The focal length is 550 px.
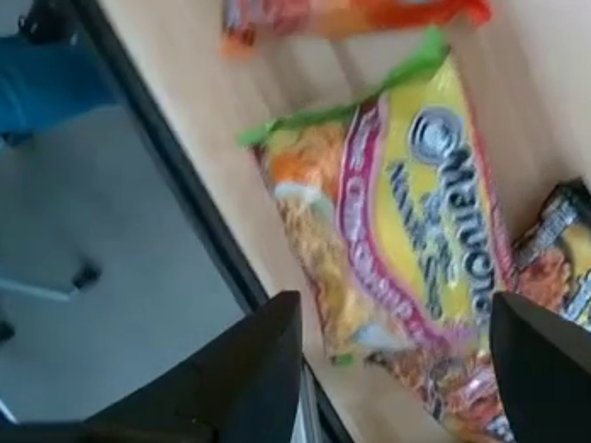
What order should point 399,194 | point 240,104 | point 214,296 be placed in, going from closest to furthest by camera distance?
point 399,194
point 240,104
point 214,296

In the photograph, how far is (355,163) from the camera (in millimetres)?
227

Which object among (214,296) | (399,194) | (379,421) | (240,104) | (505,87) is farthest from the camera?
(214,296)

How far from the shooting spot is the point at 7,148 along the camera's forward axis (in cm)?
132.6

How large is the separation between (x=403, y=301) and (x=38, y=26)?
110.4 cm

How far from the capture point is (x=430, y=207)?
0.215 m

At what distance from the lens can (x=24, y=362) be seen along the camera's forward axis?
1.624 m

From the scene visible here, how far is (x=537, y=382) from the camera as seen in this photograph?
0.263 ft

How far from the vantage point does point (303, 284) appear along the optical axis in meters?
0.325

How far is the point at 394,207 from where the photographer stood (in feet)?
0.726

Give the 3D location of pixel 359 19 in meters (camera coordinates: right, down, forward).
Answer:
(0.027, -0.085, 0.230)

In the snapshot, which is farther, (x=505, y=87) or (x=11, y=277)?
(x=11, y=277)

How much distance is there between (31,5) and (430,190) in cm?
116.9

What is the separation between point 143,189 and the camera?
4.122 feet

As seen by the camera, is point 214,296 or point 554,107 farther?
point 214,296

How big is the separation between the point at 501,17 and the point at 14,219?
1409mm

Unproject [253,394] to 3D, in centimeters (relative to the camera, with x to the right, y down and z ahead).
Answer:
(-0.5, 2.2, 7.1)

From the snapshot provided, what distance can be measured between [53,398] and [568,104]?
68.26 inches

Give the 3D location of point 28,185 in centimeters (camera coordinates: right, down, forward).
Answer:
(-62.7, -8.4, 135.2)

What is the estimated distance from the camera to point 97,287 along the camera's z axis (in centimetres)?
142.3

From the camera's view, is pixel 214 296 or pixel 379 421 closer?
pixel 379 421

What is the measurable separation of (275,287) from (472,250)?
0.146m

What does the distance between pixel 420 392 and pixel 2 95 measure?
778 mm
